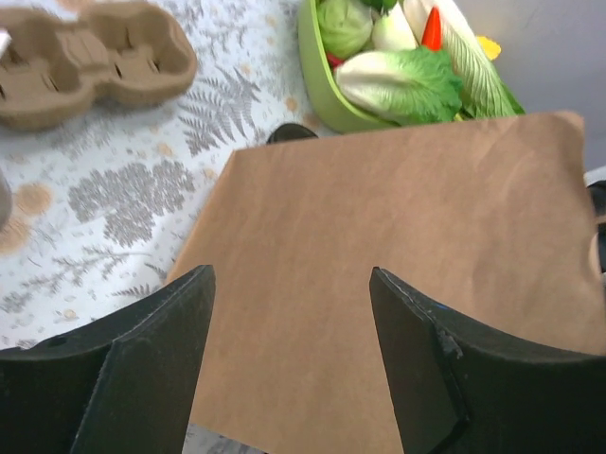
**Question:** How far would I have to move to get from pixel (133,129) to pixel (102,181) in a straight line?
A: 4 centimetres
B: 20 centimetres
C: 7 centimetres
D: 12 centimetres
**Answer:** C

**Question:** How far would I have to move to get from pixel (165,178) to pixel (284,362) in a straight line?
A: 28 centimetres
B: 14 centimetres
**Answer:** A

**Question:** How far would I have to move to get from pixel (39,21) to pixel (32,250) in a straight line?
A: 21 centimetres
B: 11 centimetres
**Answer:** A

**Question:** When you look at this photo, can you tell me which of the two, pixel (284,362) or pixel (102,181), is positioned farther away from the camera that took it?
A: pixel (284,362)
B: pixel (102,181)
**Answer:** B

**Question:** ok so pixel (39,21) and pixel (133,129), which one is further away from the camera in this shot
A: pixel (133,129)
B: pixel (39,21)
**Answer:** A

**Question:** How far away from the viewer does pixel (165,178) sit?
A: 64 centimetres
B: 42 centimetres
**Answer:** B

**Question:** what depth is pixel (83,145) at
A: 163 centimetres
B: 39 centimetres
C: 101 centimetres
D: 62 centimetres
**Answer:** B

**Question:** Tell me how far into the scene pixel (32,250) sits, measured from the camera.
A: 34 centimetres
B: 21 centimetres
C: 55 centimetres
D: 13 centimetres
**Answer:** A

